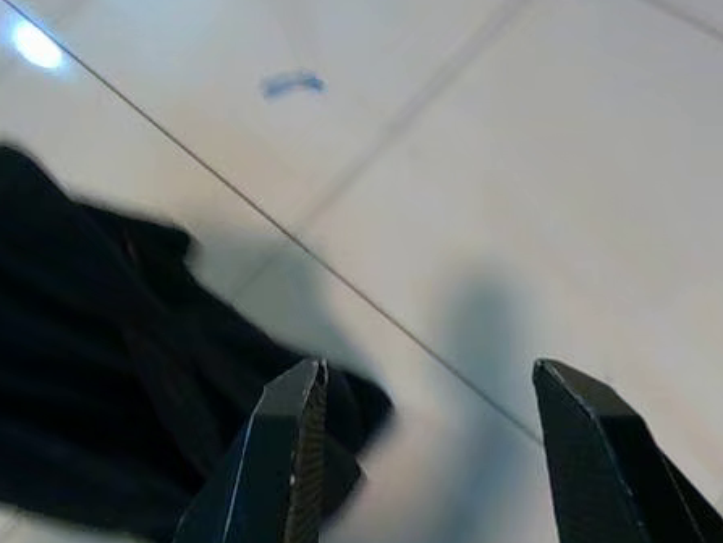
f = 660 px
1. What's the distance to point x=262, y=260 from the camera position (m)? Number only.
0.840
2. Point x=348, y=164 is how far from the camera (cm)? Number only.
86.4
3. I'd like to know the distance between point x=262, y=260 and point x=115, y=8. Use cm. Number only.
50.2
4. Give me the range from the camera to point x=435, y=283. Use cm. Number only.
79.2
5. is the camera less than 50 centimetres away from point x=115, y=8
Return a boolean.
False
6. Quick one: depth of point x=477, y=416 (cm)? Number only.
72.6
